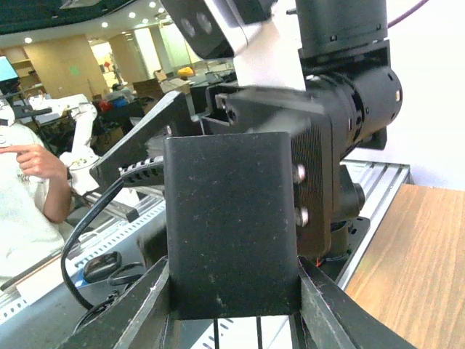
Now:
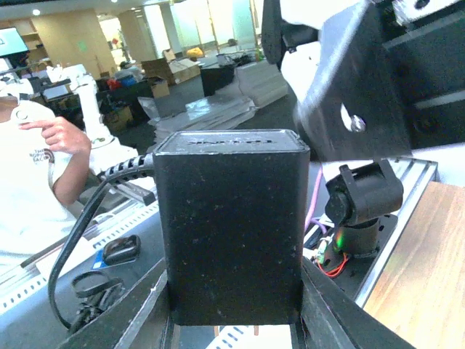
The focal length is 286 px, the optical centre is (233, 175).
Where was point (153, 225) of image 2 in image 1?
[135, 240]
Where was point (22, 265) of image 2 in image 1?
[1, 288]
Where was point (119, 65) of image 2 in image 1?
[111, 87]
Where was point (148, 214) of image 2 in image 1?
[131, 230]
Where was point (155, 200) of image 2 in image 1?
[139, 216]
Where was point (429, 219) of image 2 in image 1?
[400, 220]
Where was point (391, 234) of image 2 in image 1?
[363, 237]
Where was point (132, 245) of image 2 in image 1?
[113, 261]
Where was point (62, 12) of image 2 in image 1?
[53, 39]
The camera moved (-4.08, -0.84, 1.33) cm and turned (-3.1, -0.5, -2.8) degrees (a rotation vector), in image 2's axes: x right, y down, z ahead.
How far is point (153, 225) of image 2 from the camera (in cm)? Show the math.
Match in image 1: (135, 240)
Lens distortion: small
With the camera's turn undone = (135, 240) rotated by (3.1, 0.5, 2.8) degrees = (136, 219)
Parallax in x = 136 - 153 = -17 px
Pixels from centre = 136 - 233 = -97 px
Depth = (focal length * move right - pixels from centre * move ahead) / parallax = (286 * (-4.08) - (-97) * 1.33) / (-17) = (-1166.88 - (-129.01)) / (-17) = -1037.87 / (-17) = 61.1 cm
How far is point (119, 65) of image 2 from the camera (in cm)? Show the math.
Match in image 1: (111, 87)
Lens distortion: small
With the camera's turn undone = (111, 87) rotated by (3.1, 0.5, 2.8) degrees = (117, 64)
Parallax in x = 117 - 119 = -2 px, too small to triangulate
Estimated depth ~ 388.0 cm
